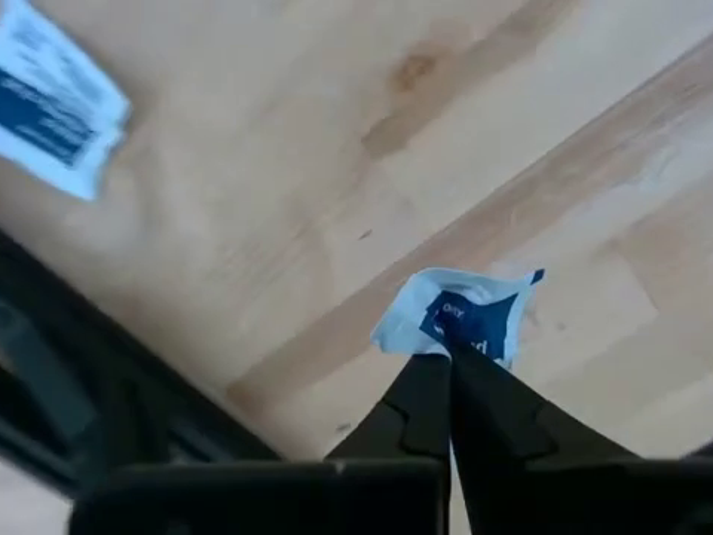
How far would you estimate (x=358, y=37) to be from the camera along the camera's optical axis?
0.159 meters

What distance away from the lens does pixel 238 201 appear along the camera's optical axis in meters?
0.184

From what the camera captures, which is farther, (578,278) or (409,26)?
(578,278)

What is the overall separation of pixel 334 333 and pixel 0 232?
0.427 ft

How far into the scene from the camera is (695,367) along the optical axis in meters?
0.209

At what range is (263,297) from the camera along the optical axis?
0.201m

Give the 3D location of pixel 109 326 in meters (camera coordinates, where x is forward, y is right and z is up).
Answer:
(0.199, -0.098, -0.023)

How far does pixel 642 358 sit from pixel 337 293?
0.465 ft

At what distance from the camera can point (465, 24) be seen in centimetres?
15.6

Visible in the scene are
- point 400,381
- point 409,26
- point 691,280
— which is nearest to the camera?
point 400,381

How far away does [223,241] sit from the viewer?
0.191 meters

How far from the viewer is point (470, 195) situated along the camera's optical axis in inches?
7.06

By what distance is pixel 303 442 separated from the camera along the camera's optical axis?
9.17 inches

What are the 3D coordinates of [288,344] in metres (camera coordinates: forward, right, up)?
(0.210, -0.029, -0.033)

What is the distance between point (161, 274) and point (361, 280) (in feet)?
0.261

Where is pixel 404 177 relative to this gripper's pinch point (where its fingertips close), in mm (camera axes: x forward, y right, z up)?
(70, -1, 53)

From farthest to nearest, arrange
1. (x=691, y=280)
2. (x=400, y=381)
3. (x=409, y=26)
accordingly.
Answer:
(x=691, y=280), (x=409, y=26), (x=400, y=381)

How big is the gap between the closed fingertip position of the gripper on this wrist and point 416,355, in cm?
1.4

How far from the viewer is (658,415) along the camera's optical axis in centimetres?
22.1

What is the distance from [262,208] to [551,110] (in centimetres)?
11.1

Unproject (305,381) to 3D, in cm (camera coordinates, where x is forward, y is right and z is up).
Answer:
(21.8, -2.3, -5.1)

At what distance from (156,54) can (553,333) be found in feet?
0.608

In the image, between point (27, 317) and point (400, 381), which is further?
point (27, 317)

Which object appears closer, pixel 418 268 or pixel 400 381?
pixel 400 381

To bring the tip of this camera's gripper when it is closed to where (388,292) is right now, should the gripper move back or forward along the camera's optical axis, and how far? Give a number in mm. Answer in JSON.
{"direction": "forward", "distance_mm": 90}

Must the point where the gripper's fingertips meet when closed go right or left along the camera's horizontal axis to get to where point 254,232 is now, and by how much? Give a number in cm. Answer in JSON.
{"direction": "left", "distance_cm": 5.8}
